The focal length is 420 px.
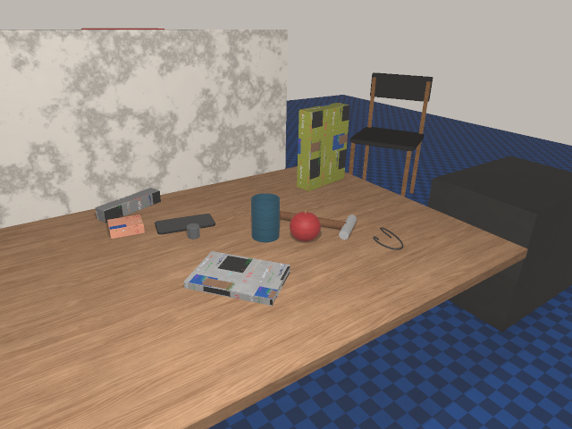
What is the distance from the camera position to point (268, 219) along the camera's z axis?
1.094 m

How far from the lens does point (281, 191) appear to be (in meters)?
1.448

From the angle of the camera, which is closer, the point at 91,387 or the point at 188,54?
the point at 91,387

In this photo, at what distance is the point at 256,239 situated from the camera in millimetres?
1126

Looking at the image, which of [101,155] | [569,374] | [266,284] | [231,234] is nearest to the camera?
[266,284]

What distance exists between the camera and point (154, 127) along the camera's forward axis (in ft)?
5.182

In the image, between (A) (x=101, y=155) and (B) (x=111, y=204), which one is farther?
(A) (x=101, y=155)

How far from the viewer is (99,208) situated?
3.942 feet

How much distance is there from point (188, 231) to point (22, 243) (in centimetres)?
42.1

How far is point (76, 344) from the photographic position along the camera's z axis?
0.765 meters

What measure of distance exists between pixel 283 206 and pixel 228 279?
0.449 meters

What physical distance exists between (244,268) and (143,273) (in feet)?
0.765

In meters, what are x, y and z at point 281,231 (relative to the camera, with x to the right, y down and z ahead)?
(-0.011, 0.046, 1.184)

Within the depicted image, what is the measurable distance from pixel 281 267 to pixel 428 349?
1.028 m

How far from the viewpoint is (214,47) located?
5.253 ft

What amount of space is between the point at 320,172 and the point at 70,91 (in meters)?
0.863

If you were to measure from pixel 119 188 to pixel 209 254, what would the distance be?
2.413ft

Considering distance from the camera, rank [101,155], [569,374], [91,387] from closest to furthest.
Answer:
[91,387] → [101,155] → [569,374]

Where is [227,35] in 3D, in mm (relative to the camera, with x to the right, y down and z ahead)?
(-223, -682, 1613)

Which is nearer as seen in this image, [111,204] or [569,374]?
[111,204]

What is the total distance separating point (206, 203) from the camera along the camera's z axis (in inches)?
53.02

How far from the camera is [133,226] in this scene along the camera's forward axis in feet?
3.726

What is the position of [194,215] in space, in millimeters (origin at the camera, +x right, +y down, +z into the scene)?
(-268, 4, 1243)
